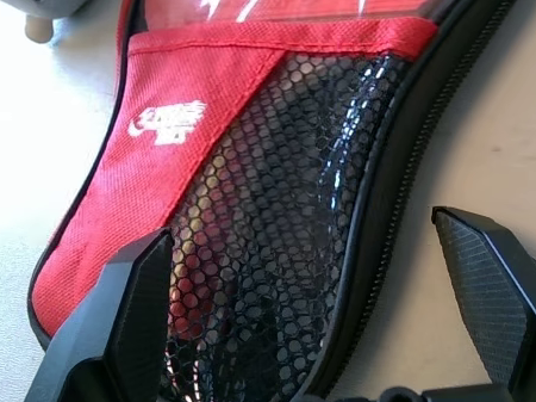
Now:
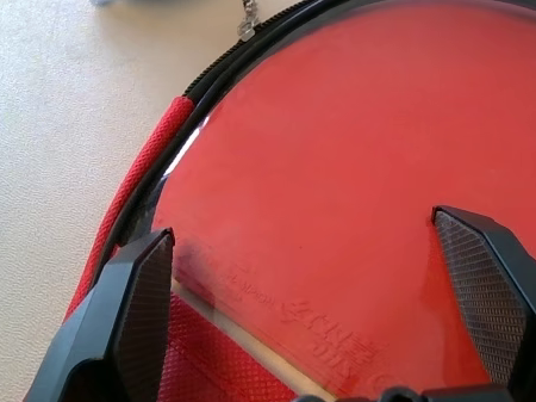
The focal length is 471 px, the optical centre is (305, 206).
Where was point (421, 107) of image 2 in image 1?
out of view
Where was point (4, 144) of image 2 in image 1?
[92, 73]
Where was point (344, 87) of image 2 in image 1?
out of view
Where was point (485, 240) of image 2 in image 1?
on the gripper
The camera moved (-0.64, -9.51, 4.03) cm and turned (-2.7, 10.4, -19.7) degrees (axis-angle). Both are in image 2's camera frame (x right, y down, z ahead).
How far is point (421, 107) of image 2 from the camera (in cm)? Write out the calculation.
Same point in image 1: out of view, so can't triangulate
Estimated depth ≈ 14.4 cm
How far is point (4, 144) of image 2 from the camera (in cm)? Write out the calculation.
Same point in image 1: (92, 73)
Lens distortion: small
Without the rotation = (92, 73) rotated by (2.7, -10.4, 19.7) degrees = (46, -53)
Disparity in y = -53 - 144 = -197 px
Pixels from centre = -53 - 206 = -259 px
Depth = (focal length × move down - pixels from centre × move ahead) / disparity = (471 × (-9.51) - (-259) × 4.03) / (-197) = (-4479.21 - (-1043.77)) / (-197) = -3435.44 / (-197) = 17.4 cm
